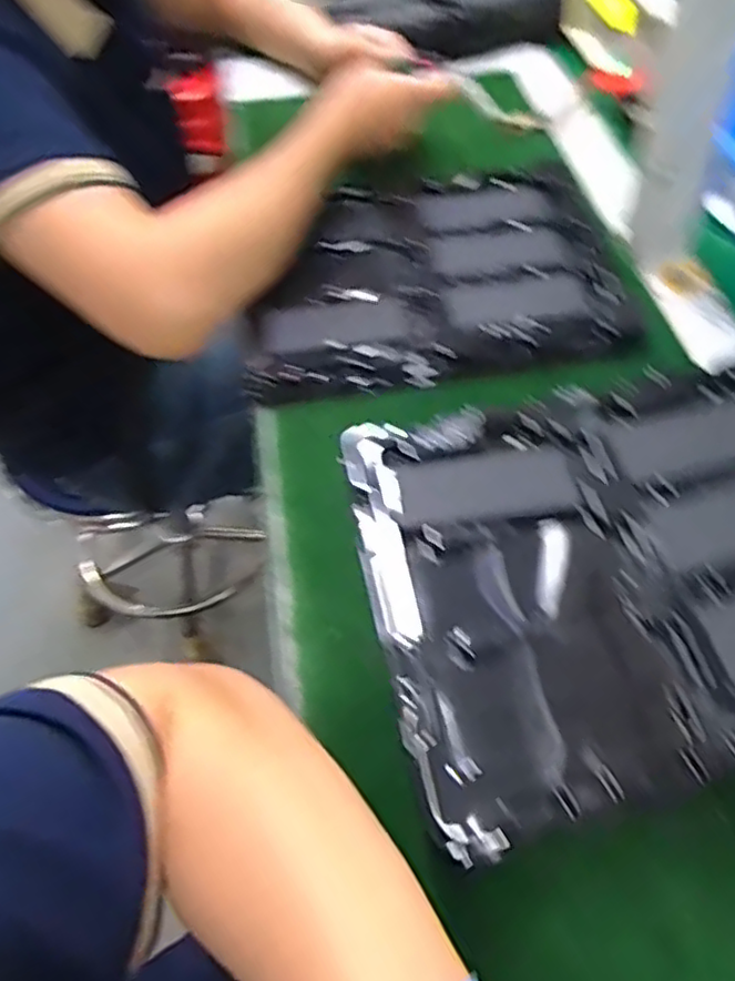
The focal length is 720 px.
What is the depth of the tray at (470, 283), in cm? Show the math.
Opposite edges: (247, 365), (642, 317)
Actual size ~ 30.1 cm
Size in pixels = sqrt((642 - 247)**2 + (365 - 317)**2) = 398 px
Depth = focal length * actual size / size in pixels = 720 * 30.1 / 398 = 54.5 cm
